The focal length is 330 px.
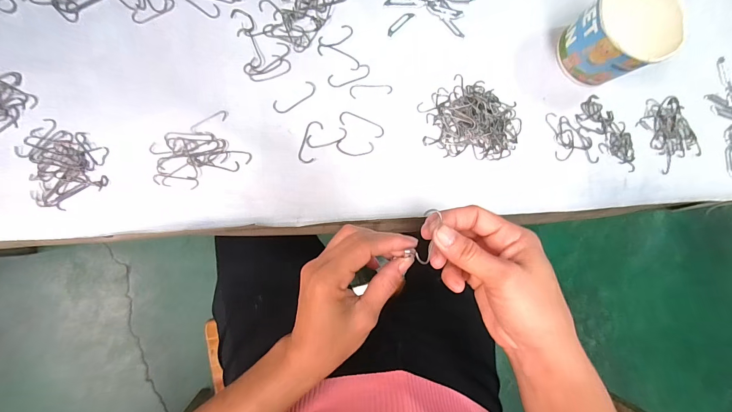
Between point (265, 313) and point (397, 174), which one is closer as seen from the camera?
point (397, 174)

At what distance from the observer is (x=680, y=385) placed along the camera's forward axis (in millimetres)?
1285

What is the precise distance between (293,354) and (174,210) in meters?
0.18

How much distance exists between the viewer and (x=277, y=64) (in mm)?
343

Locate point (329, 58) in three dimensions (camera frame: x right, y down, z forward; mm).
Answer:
(-39, -156, 351)

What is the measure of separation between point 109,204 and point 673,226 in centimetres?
174.2

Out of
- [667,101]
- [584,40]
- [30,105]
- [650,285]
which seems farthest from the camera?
[650,285]

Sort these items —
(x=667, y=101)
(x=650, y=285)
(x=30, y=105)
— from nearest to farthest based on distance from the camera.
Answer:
(x=30, y=105) → (x=667, y=101) → (x=650, y=285)

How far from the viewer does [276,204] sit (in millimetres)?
328

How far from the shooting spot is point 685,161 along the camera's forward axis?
0.40 metres

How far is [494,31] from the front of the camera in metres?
0.38

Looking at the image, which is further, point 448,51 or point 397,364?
point 448,51

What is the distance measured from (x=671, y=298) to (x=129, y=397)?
1.95 m

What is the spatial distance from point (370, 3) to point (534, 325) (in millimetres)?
350

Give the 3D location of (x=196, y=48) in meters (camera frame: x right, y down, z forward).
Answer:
(-0.169, -0.158, 0.332)

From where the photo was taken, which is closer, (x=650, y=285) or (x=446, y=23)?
(x=446, y=23)

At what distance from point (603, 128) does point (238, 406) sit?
0.46 meters

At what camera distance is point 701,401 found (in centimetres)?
127.4

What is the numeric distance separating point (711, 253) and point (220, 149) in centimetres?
191.9

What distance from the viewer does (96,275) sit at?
983mm

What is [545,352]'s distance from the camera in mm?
210

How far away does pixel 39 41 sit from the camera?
0.31 m

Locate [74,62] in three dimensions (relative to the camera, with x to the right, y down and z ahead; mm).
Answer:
(-276, -136, 314)
